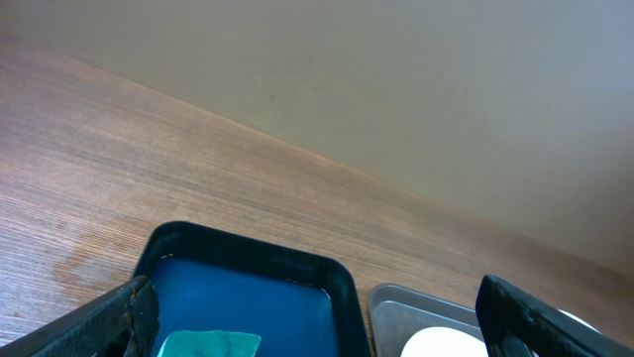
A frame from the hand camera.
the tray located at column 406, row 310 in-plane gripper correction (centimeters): right by 10, down by 23
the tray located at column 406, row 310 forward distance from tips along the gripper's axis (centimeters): 19
